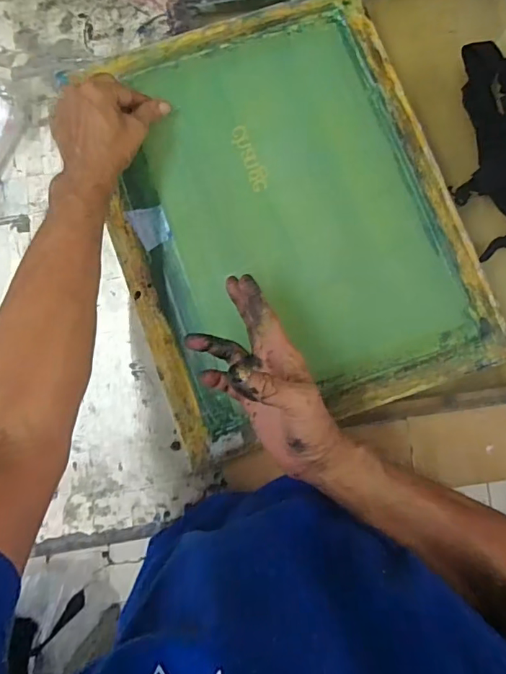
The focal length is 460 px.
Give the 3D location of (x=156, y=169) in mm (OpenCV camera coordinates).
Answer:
(-106, -187, 481)

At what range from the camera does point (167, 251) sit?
1.607 ft

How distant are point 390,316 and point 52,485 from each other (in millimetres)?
333

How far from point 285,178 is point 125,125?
0.560 feet

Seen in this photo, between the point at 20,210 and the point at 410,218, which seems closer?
the point at 410,218

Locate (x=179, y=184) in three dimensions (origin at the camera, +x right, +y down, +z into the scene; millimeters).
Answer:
(-80, -172, 482)

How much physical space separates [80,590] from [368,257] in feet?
3.810

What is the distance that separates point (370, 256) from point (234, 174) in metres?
0.173

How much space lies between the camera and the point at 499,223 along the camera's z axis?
495mm

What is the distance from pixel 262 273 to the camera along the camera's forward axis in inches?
19.23

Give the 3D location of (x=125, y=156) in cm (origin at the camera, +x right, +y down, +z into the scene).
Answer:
(-12.4, -17.9, 42.5)

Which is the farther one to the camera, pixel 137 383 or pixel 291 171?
pixel 137 383

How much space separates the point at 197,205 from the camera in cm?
48.4

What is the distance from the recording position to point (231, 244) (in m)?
0.487

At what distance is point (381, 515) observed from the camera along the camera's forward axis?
37.8 centimetres

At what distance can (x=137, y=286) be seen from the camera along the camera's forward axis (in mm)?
494

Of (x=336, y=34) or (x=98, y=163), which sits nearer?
(x=98, y=163)

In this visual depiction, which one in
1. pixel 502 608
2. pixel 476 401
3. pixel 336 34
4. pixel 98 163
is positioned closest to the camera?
pixel 502 608

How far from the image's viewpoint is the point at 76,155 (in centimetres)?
40.8

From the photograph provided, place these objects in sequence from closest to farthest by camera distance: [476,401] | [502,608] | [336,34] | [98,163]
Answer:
[502,608] → [98,163] → [336,34] → [476,401]

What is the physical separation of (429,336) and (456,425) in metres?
0.108

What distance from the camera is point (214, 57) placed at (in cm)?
46.7

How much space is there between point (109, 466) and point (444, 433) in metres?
0.368
